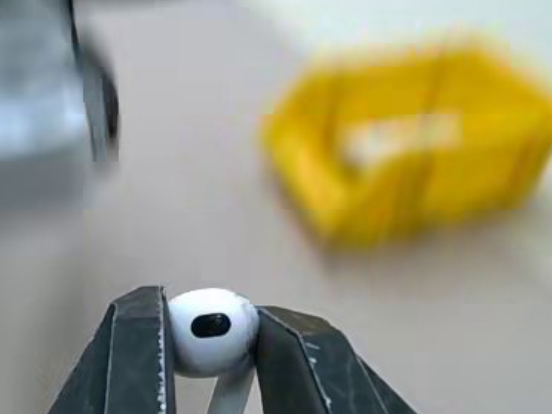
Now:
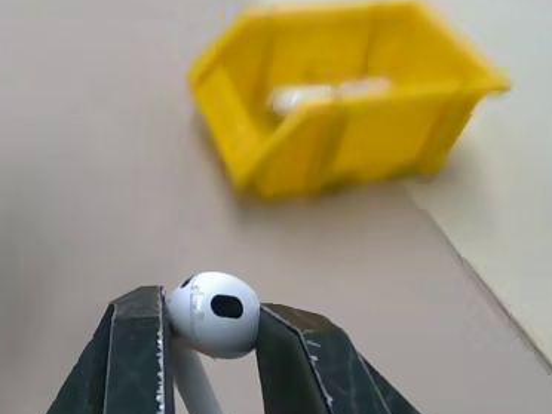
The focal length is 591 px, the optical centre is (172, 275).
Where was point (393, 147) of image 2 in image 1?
[479, 188]
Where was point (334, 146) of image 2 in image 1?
[420, 191]
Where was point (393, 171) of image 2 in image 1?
[479, 212]
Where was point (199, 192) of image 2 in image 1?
[284, 245]
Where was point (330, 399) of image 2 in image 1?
on the gripper
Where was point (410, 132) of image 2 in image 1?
[495, 172]
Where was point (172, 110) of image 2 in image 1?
[248, 169]
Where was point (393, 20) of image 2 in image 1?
[462, 66]
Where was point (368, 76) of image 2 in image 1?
[444, 123]
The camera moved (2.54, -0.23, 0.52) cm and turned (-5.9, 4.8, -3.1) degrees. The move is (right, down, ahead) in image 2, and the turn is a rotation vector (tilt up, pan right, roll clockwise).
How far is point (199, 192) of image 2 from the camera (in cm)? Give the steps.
In image 1: (284, 245)
Lens distortion: small
With the camera's turn undone = (284, 245) rotated by (5.9, -4.8, 3.1) degrees = (237, 189)
Shift in x = 237 - 199 = 38 px
Pixels from centre = 237 - 172 = 65 px
Depth = (focal length * move right - pixels from centre * move ahead) / shift = (591 * 2.54 - 65 * 0.52) / 38 = (1501.14 - 33.8) / 38 = 1467.34 / 38 = 38.6 cm
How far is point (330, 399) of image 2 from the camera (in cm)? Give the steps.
In image 1: it moves with the camera, so can't triangulate
Depth by eye: about 6.6 cm
